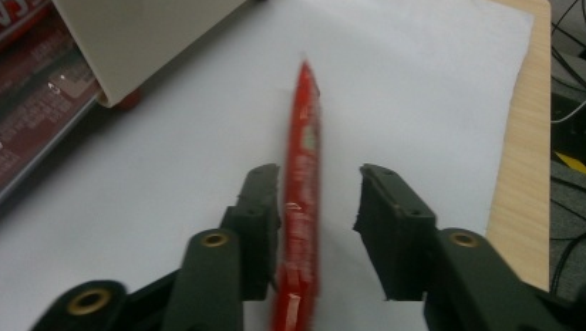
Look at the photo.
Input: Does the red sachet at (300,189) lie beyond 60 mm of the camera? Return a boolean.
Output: true
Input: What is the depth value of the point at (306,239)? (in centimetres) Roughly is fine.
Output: 9 cm.
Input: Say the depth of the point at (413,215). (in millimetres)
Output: It's 71 mm away.
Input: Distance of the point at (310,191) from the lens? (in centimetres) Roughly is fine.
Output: Its depth is about 10 cm.
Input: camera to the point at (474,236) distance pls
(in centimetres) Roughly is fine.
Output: It's roughly 7 cm from the lens.
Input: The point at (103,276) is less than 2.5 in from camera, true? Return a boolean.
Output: false
